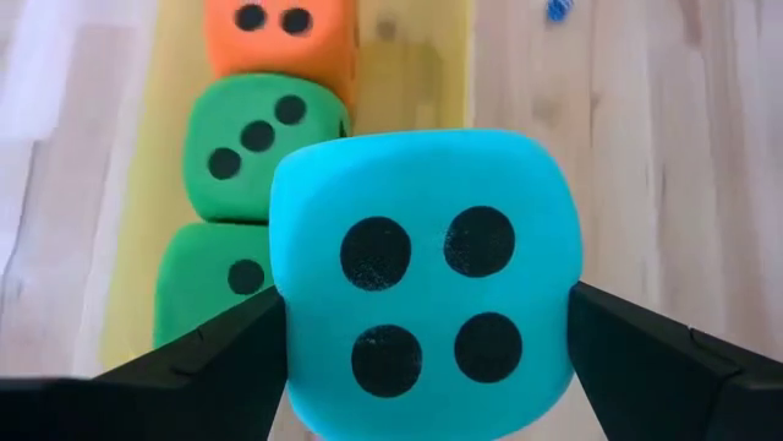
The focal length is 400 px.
Pushing a blind up over this picture from the bottom, which disappears first: the orange-red die near column 289, row 37 or the green die near column 215, row 271?
[A] the orange-red die [B] the green die
B
If a banner gradually covered the image from the bottom up, which of the green die near column 215, row 271 or the orange-red die near column 289, row 37 would be hidden first?
[A] the green die [B] the orange-red die
A
